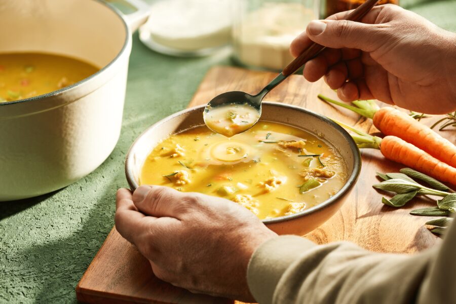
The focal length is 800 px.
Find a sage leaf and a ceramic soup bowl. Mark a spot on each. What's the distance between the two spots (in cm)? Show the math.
Sage leaf: at (424, 179), depth ≈ 64.8 cm
Ceramic soup bowl: at (275, 116), depth ≈ 67.5 cm
Gap in the image plane ≈ 13.0 cm
Depth gap = 67.5 - 64.8 = 2.7 cm
Straight-line distance = √(gap in the image plane² + depth gap²) = √(13.0² + 2.7²) = 13.3 cm
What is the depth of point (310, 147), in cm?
64.5
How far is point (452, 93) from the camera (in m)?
0.653
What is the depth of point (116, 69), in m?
0.639
